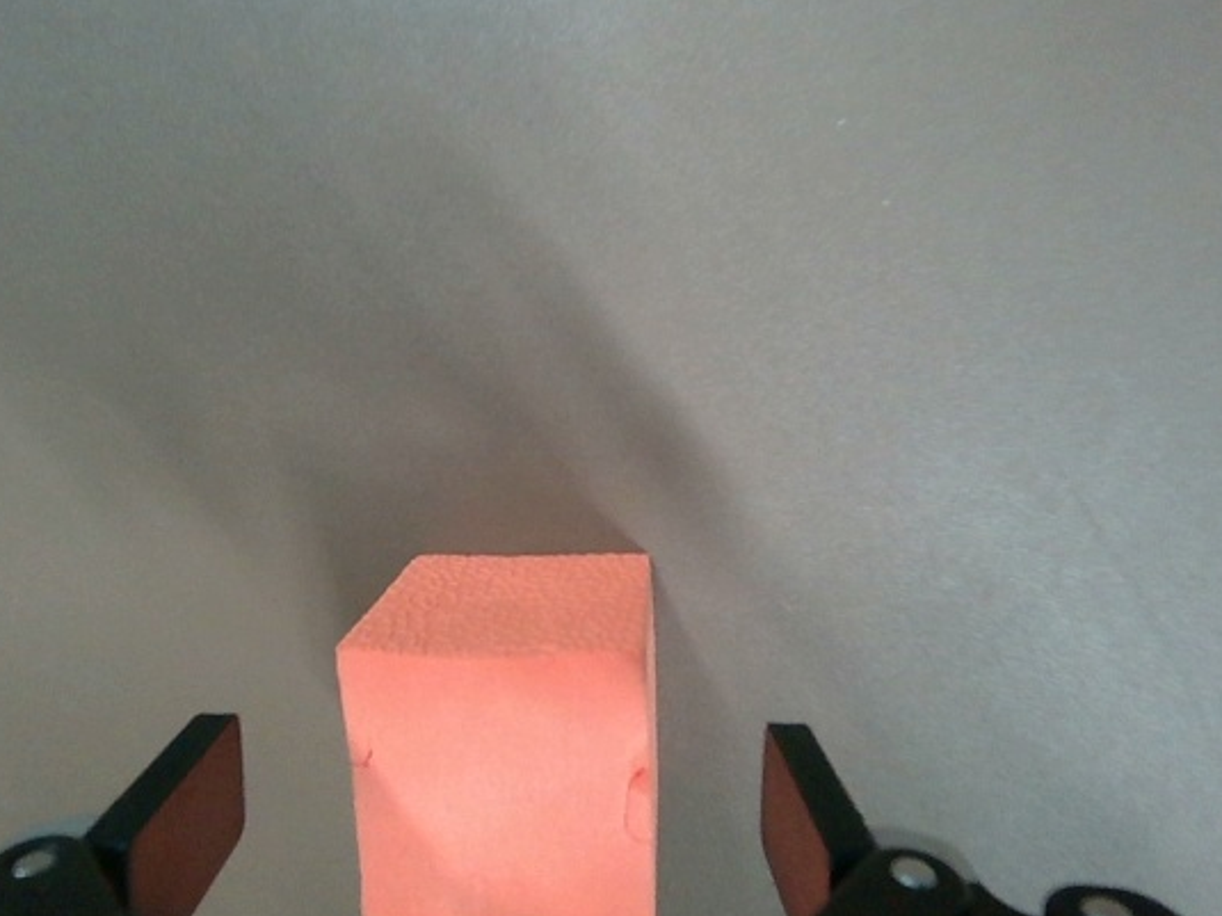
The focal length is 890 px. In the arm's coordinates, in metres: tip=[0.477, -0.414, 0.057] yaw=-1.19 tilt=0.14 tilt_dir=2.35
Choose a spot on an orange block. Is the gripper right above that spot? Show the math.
Orange block: pixel (503, 761)
Where the gripper would land: (504, 774)
Error right in the image ≈ 0.001 m
Error up in the image ≈ 0.005 m
Image right, in the arm's axes = (cos(yaw), sin(yaw)) = (cos(-1.19), sin(-1.19)) = (0.372, -0.928)
Image up, in the arm's axes = (-sin(yaw), cos(yaw)) = (0.928, 0.372)
Move = error right · image right + error up · image up = 0.001 · (0.372, -0.928) + 0.005 · (0.928, 0.372) = (0.005, 0.001) m
Target = tip + move = (0.477, -0.414) + (0.005, 0.001) = (0.482, -0.413) m
Length of the move = √(0.005² + 0.001²) = 0.005 m
Lined up (within 0.02 m)? 0.005 < 0.02, so yes
